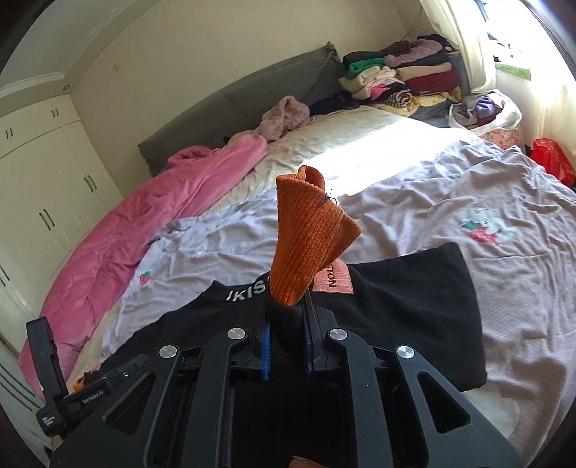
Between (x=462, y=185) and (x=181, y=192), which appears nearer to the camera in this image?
(x=462, y=185)

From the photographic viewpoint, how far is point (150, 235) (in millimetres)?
759

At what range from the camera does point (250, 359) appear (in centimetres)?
6.7

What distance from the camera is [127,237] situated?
74.0cm

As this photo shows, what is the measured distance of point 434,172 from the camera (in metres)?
0.365

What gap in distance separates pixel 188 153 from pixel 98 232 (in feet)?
2.672

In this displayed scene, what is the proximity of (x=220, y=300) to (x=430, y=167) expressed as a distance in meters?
0.494

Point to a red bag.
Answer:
(551, 158)

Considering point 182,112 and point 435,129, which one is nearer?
point 435,129

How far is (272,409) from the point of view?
14.2cm

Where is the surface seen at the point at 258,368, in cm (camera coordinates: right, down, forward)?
(-0.9, 4.4, 6.3)

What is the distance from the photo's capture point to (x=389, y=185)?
390mm

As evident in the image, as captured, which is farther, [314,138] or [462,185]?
[314,138]

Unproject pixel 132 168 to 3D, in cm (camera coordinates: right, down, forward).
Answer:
(-185.0, -81.5, 210.4)

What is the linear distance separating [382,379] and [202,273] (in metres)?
0.445

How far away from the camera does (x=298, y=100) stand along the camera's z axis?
164.3 cm

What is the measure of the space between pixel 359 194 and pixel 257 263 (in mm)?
230

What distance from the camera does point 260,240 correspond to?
0.453 m
